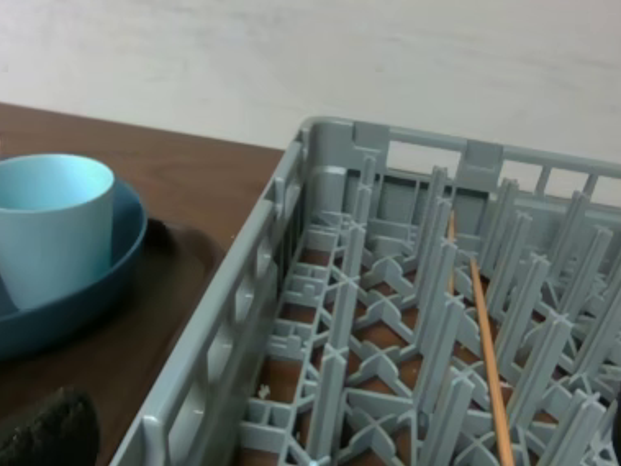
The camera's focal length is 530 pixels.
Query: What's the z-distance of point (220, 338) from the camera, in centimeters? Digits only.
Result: 24.2
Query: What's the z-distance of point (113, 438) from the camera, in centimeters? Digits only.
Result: 27.5
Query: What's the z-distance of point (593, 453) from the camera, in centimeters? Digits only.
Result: 27.1
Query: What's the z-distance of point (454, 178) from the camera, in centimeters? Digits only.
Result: 43.0
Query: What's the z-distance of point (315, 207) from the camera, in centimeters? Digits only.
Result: 45.4
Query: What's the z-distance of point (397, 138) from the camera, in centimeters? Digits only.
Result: 43.1
